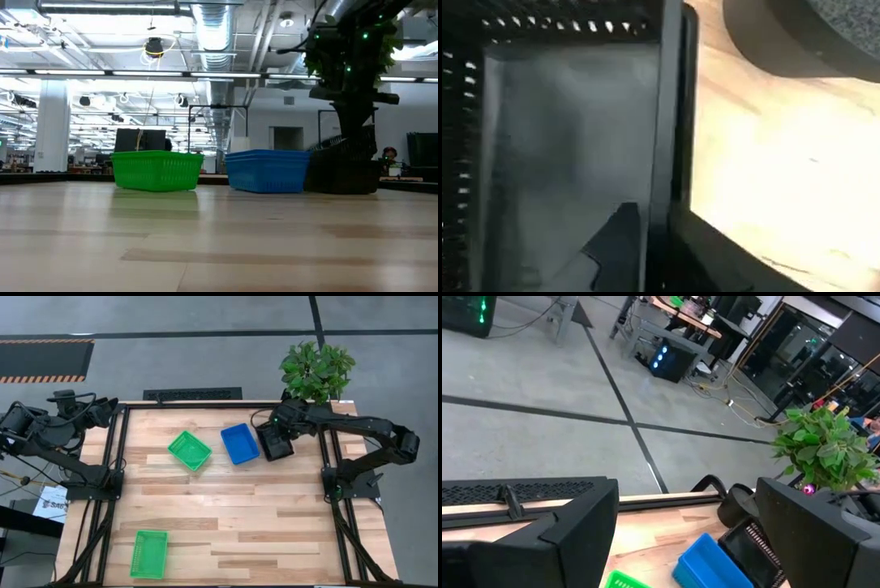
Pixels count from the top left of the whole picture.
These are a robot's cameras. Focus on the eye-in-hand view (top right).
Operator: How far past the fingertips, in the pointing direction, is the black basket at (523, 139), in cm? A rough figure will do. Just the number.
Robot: 8
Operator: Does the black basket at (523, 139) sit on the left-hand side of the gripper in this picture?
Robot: yep
